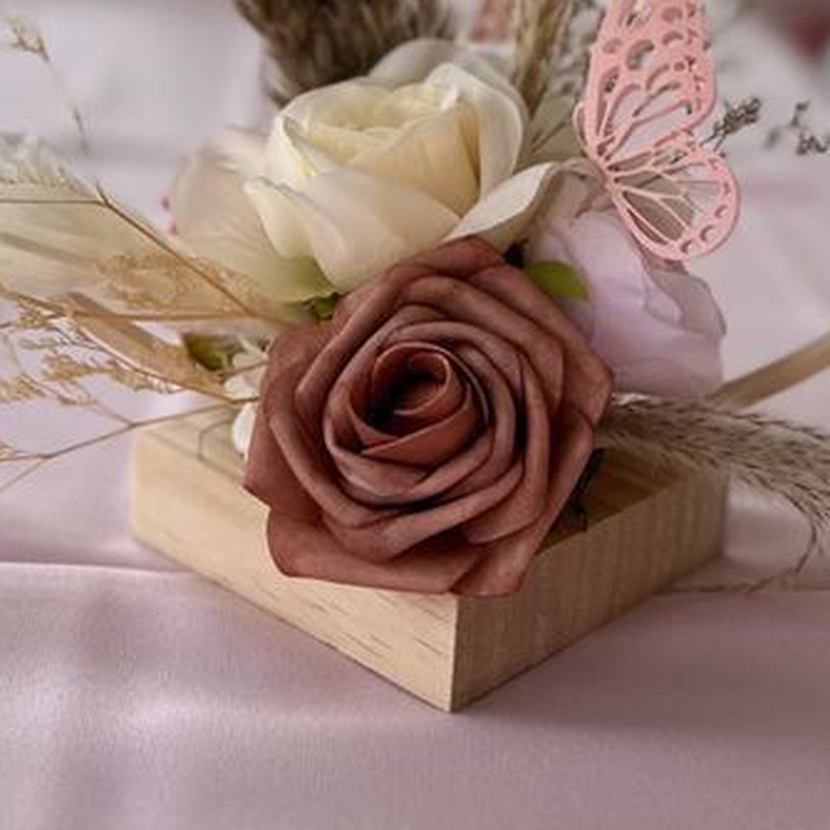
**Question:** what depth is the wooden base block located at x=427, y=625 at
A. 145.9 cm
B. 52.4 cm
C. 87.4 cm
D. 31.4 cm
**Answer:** B

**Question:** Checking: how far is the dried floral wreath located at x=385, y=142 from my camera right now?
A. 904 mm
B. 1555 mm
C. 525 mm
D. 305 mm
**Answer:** C

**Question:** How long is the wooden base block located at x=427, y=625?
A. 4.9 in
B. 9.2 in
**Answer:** A

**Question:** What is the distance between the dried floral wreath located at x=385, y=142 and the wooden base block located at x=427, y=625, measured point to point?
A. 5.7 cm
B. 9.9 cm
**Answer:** B

